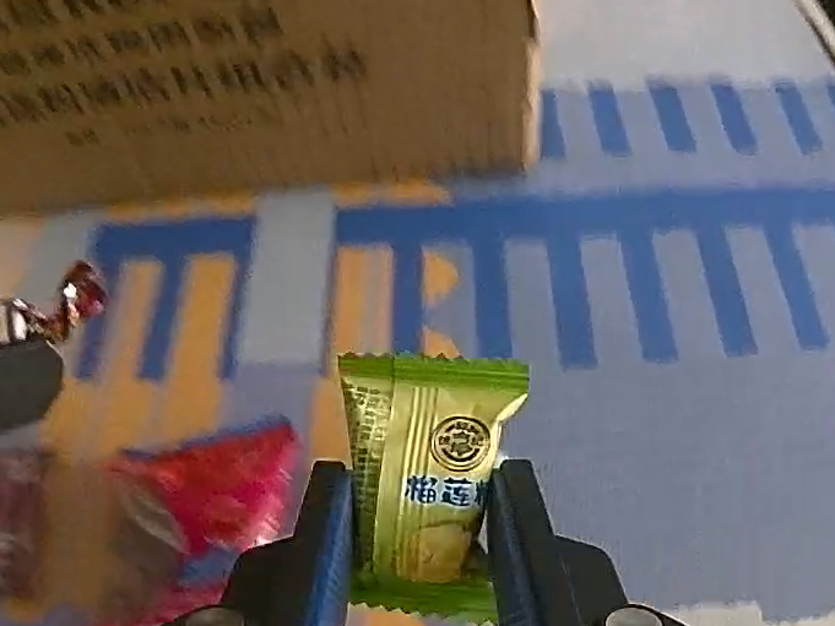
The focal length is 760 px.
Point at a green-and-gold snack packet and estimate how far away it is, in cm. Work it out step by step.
Location: (426, 479)
Endpoints: (433, 357), (433, 586)
Apparent size = 586 - 357 = 229 px
Real size: about 3.6 cm
Distance = focal length * real size / apparent size = 760 * 3.6 / 229 = 11.9 cm
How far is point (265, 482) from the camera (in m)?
0.171
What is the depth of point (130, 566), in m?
0.175
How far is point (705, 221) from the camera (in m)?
0.224
